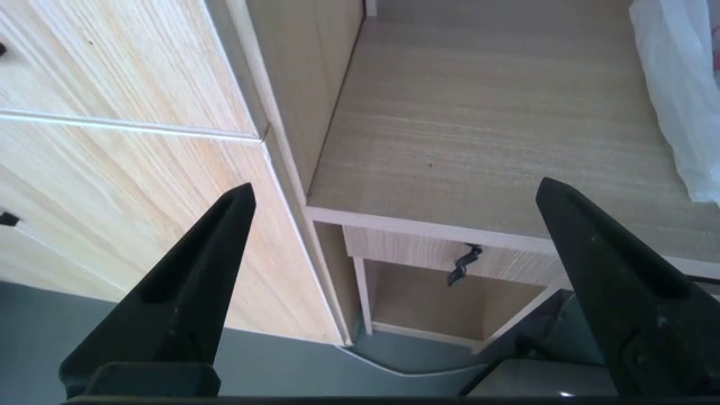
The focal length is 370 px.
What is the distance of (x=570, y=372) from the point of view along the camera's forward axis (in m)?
0.88

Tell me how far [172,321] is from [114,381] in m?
0.02

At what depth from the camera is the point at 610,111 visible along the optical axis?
0.41 metres

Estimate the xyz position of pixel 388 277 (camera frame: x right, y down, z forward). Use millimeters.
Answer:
(75, 174, 911)

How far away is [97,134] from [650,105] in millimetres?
551

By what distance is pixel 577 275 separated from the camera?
10.5cm

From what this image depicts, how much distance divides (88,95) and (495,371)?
3.116 ft

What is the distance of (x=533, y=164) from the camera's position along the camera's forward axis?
0.37 metres

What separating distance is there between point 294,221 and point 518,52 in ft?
1.17

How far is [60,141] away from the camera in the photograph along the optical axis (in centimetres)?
29.8

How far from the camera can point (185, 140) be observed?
0.897ft

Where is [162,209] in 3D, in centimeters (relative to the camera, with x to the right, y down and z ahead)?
(-20.4, 0.3, 38.2)

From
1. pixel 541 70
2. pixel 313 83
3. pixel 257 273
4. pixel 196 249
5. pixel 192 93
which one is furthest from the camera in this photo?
pixel 257 273

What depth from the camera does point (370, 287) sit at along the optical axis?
707 millimetres

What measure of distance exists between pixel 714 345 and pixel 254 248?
40.9 cm

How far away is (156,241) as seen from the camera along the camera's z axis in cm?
46.0

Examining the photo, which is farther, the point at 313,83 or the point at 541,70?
the point at 541,70

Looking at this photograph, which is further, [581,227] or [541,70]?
[541,70]

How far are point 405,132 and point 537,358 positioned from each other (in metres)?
0.79

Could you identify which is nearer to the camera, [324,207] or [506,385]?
[324,207]

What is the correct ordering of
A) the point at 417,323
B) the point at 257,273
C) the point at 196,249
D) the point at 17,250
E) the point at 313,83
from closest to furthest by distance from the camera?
1. the point at 196,249
2. the point at 313,83
3. the point at 257,273
4. the point at 17,250
5. the point at 417,323

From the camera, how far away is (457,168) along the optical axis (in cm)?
37.2

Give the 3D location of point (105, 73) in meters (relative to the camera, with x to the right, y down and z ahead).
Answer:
(-0.159, -0.084, 0.228)
